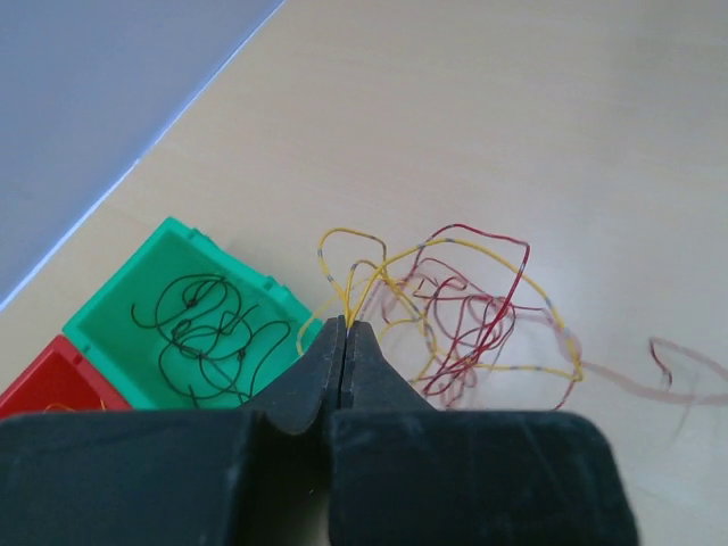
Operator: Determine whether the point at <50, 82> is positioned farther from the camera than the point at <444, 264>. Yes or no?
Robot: Yes
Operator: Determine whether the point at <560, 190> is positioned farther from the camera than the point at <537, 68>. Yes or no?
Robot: No
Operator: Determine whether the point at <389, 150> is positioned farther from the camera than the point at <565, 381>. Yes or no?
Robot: Yes
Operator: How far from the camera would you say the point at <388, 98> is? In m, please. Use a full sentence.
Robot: Seen from the camera, the point at <388, 98> lies at a depth of 0.484 meters.
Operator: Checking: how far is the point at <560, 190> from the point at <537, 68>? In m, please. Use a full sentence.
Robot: Between the point at <560, 190> and the point at <537, 68>, the distance is 0.157 meters.
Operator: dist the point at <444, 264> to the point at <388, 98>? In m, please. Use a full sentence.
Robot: A straight line from the point at <444, 264> to the point at <388, 98> would be 0.219 meters long.
